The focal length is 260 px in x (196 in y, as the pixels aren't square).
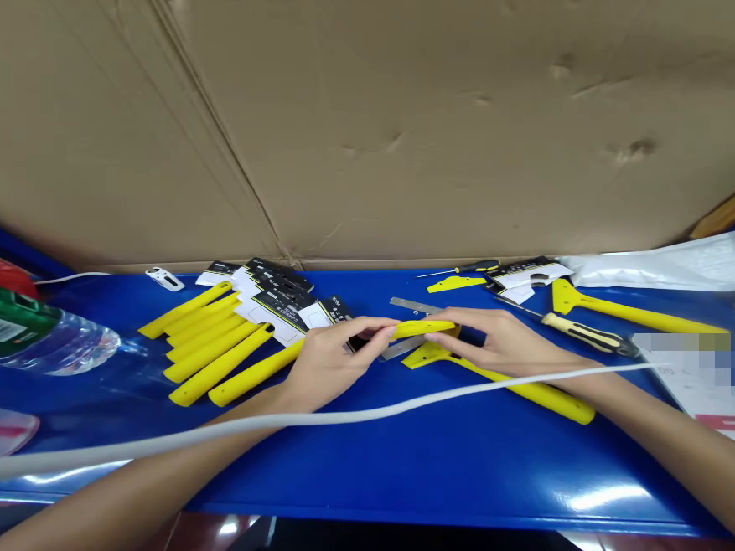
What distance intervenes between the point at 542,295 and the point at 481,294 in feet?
0.29

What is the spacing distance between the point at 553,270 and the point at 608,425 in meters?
0.27

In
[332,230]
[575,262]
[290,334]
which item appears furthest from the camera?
[575,262]

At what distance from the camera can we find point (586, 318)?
365 mm

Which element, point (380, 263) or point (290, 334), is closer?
point (290, 334)

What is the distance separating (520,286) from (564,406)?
0.22m

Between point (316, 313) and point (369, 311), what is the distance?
8.2 centimetres

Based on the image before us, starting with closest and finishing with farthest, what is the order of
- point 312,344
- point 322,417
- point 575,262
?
1. point 322,417
2. point 312,344
3. point 575,262

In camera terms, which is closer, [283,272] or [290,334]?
[290,334]

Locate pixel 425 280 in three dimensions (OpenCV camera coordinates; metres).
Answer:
(0.101, 0.014, 0.460)

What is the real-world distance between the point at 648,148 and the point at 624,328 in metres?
0.28

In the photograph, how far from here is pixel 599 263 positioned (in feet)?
1.39

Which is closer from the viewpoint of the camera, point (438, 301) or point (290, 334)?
point (290, 334)

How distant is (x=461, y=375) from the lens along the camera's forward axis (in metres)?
0.32

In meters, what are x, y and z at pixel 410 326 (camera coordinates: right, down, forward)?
(0.048, 0.078, 0.300)

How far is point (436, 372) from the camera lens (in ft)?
1.05

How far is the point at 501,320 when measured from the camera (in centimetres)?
26.5

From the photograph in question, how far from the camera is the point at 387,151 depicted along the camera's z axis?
29.3 centimetres

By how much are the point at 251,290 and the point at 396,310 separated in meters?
0.22

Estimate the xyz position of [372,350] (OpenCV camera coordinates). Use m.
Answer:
(0.005, 0.105, 0.276)

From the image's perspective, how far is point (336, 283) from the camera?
0.46 m

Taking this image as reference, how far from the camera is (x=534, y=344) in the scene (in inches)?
10.27

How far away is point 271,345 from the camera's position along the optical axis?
35.3 centimetres
